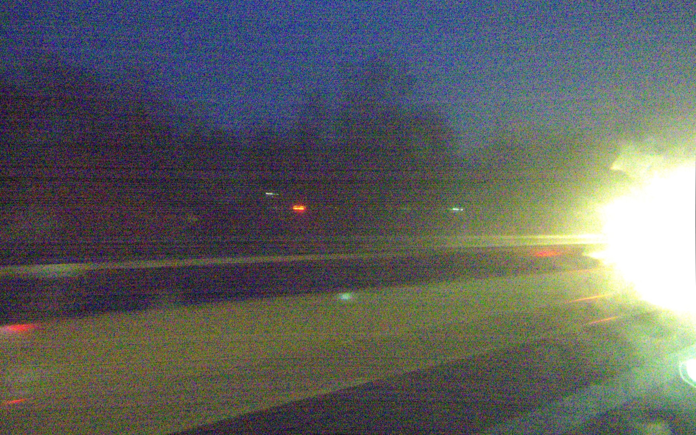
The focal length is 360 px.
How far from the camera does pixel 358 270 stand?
5546 mm

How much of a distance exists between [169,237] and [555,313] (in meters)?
18.7

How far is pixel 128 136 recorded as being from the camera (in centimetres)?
2892

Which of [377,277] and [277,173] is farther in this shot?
[277,173]

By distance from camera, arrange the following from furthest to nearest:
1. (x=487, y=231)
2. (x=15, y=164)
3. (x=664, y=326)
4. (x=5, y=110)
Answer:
1. (x=487, y=231)
2. (x=5, y=110)
3. (x=15, y=164)
4. (x=664, y=326)

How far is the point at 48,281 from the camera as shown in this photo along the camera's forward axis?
3.65 m

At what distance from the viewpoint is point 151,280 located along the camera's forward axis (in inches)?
162

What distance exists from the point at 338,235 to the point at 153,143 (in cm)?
1611

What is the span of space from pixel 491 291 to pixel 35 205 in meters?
29.3

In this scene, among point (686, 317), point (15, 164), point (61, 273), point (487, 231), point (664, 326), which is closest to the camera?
point (61, 273)

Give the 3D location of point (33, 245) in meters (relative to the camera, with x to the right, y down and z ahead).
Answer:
(-14.79, 1.16, 16.65)

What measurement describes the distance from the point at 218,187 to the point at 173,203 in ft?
13.2

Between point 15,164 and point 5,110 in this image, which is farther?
point 5,110

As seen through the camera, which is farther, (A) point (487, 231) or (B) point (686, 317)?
(A) point (487, 231)

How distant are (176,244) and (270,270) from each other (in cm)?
1698

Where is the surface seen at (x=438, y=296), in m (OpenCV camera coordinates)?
(0.97, 0.81, 3.95)

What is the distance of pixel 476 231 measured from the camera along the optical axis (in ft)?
124

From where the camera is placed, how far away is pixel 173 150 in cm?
3096

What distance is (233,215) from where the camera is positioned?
27.6m

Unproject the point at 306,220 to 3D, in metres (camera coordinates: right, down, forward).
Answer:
(-4.37, 0.06, 34.95)

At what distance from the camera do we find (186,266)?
14.2 feet

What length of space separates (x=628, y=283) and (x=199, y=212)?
29.9 m

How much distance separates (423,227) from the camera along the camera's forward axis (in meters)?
34.4
